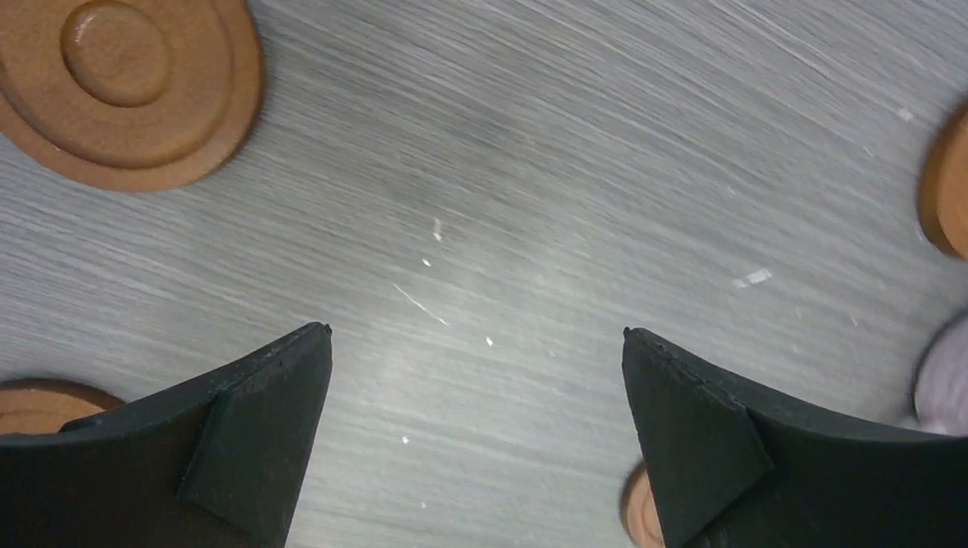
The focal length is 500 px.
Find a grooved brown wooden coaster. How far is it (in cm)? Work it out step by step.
Position in the image: (942, 194)
Opposite edges: (942, 129), (942, 250)
Apparent size = 250 - 129 = 121 px
Real size: about 7.3 cm
Distance = focal length * real size / apparent size = 500 * 7.3 / 121 = 30.2 cm
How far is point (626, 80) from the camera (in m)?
0.24
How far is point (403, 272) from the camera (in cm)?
25.0
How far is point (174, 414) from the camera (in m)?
0.08
